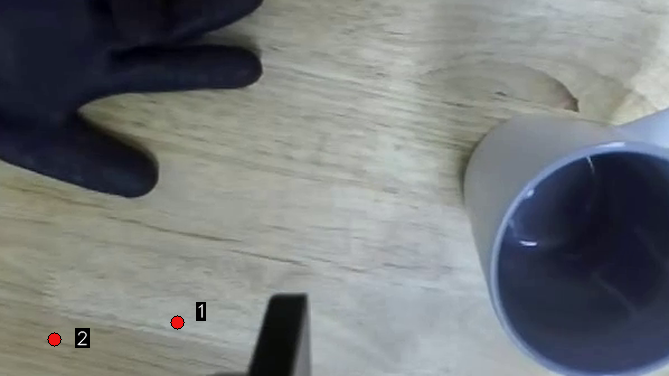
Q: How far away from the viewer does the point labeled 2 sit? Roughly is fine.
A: 42 cm
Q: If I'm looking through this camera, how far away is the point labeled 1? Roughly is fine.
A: 41 cm
